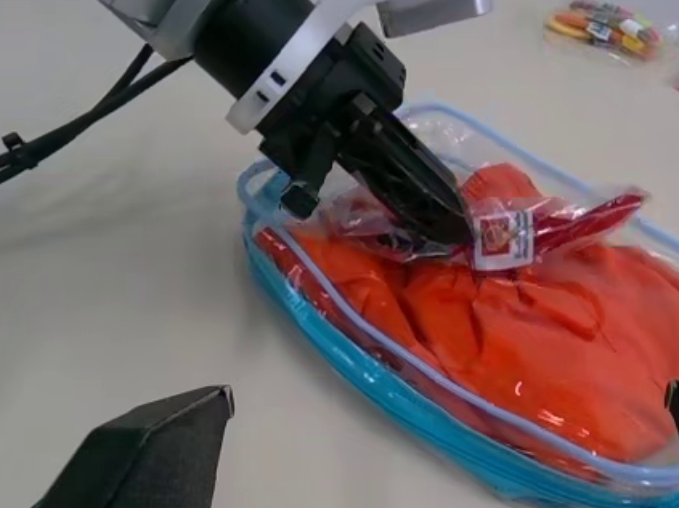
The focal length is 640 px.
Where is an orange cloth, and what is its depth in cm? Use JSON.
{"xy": [575, 338], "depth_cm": 27.1}
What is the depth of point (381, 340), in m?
0.25
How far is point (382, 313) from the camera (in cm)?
26.5
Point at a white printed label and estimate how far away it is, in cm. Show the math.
Position in the image: (504, 234)
Edge pixels: (475, 240), (533, 240)
Apparent size = 533 - 475 = 58 px
Real size ≈ 2.7 cm
Depth = focal length × real size / apparent size = 640 × 2.7 / 58 = 29.8 cm
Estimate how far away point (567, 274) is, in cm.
30.3
